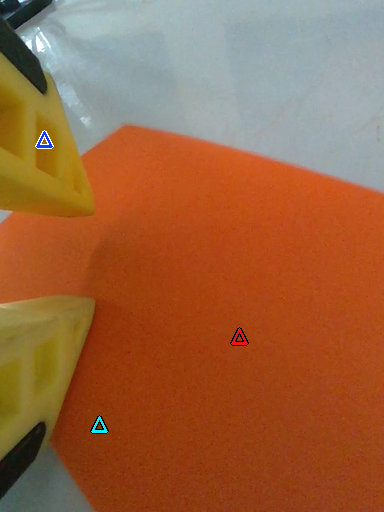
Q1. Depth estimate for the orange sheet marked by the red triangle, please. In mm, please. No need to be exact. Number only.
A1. 73

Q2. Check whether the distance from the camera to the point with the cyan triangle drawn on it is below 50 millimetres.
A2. no

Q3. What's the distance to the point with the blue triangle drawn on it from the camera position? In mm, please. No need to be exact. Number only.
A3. 72

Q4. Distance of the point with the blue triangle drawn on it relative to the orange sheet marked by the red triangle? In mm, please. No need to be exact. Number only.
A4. 64

